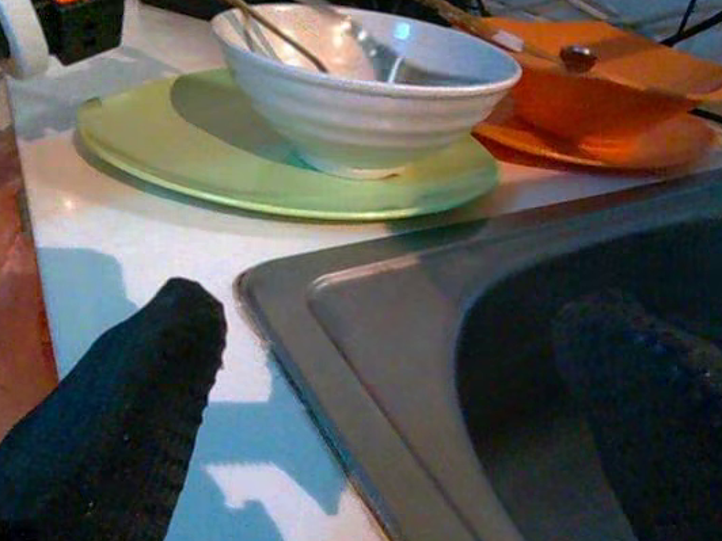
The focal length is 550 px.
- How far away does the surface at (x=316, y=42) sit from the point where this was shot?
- 327 millimetres.
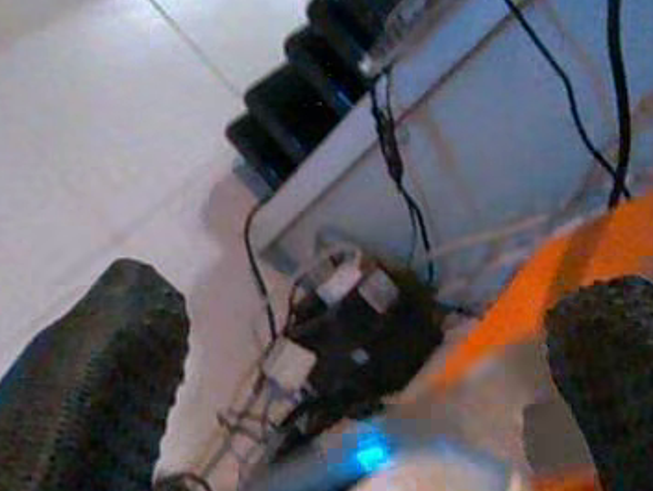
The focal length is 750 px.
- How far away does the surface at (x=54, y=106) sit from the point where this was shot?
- 899 millimetres.
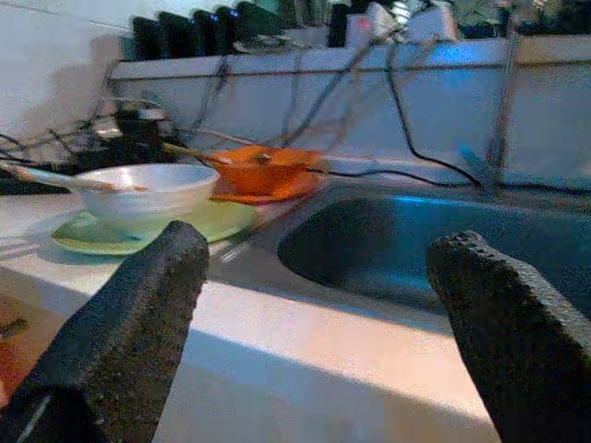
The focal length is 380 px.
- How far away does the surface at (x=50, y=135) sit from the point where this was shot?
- 824 millimetres.
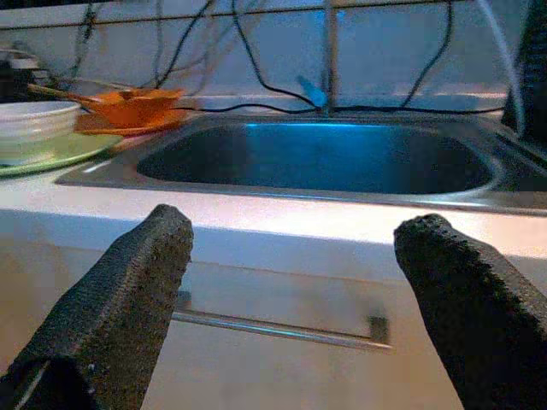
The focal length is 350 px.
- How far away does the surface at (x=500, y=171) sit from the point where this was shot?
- 371 millimetres.
